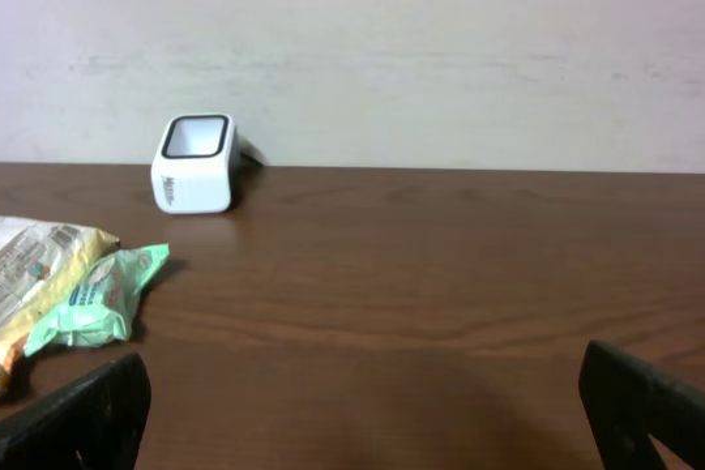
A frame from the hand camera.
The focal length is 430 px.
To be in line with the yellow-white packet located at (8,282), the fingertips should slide 10.4 inches to the left.
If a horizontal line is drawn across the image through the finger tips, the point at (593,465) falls below it.
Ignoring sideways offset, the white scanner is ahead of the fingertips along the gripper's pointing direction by 15.2 inches.
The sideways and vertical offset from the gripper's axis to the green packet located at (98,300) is 7.6 inches to the left and 4.1 inches down.
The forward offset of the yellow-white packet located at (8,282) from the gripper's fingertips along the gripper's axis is 7.9 inches.
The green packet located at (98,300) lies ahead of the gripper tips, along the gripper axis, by 7.5 inches.
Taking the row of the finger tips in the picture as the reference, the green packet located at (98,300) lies above it.
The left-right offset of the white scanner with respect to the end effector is 7.2 inches to the left.
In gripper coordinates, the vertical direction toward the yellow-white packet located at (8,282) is down.
